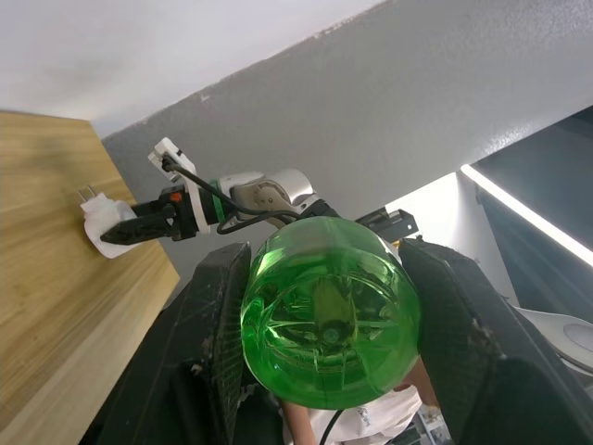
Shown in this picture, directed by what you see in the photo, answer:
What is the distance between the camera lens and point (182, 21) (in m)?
0.379

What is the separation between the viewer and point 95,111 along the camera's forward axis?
551mm

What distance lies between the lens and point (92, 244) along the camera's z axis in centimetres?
44.2

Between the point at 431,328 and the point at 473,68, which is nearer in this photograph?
the point at 431,328

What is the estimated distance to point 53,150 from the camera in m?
0.450

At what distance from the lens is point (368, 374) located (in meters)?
0.085

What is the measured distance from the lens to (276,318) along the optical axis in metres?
0.083

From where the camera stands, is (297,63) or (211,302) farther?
(297,63)

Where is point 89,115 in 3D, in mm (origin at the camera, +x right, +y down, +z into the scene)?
(-307, -157, 553)

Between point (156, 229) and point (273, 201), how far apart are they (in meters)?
0.133

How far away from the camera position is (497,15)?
0.711 m

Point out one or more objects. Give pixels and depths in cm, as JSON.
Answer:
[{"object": "heater", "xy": [103, 222], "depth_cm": 40.9}]

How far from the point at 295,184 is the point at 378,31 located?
1.469 feet

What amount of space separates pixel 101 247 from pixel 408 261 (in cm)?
41.3

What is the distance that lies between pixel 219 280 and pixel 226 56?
0.571 metres

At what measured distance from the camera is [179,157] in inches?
16.09

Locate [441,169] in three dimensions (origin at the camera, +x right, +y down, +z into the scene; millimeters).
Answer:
(344, -117, 851)

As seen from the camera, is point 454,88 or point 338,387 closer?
point 338,387
